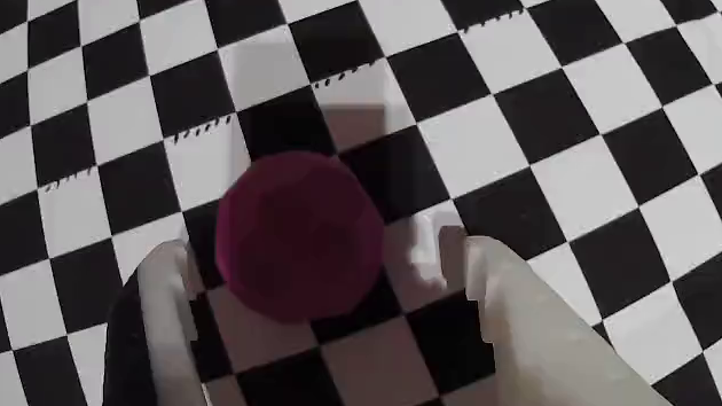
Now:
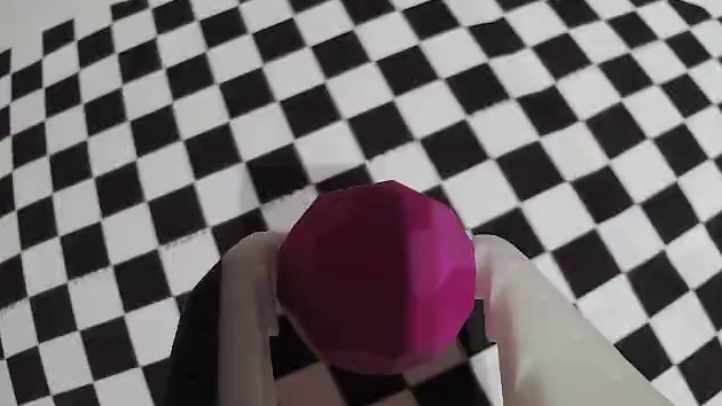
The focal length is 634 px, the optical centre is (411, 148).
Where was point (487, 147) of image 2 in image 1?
[614, 27]
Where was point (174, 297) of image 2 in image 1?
[178, 213]
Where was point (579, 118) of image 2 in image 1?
[716, 8]
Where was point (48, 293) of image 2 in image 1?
[10, 206]
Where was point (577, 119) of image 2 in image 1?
[714, 9]
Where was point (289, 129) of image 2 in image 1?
out of view
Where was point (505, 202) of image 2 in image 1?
[640, 100]
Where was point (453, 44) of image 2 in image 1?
out of view
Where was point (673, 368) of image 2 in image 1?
out of view
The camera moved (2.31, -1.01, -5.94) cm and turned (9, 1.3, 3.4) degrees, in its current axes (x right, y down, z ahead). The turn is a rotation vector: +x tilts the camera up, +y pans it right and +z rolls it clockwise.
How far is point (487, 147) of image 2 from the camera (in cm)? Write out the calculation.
In image 1: (614, 27)
Lens distortion: too large to triangulate
Depth by eye ≈ 22.6 cm
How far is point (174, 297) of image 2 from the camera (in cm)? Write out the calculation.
In image 1: (178, 213)
Lens distortion: too large to triangulate
Depth by eye ≈ 19.5 cm
